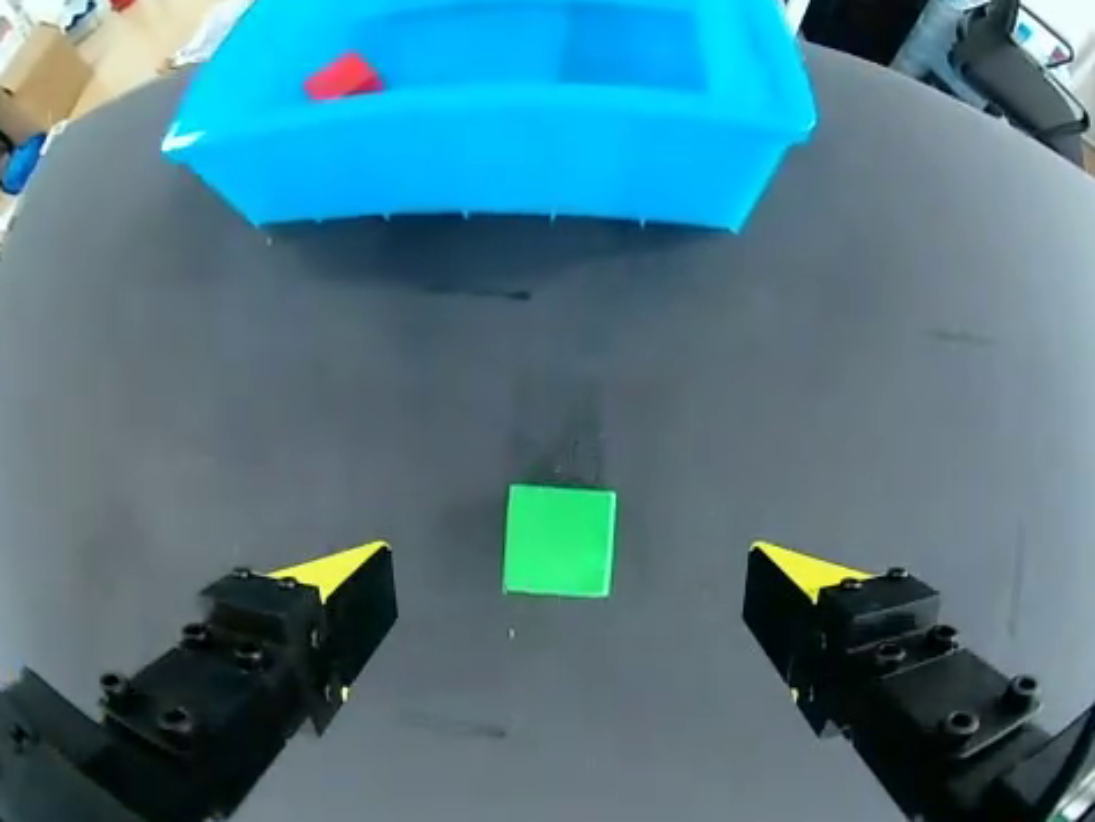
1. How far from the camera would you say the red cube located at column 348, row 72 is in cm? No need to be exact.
16 cm
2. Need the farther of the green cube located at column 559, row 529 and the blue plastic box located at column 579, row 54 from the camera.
The blue plastic box
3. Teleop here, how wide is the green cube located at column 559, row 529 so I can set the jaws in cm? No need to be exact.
3 cm
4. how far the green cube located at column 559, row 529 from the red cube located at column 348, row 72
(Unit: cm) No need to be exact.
20 cm
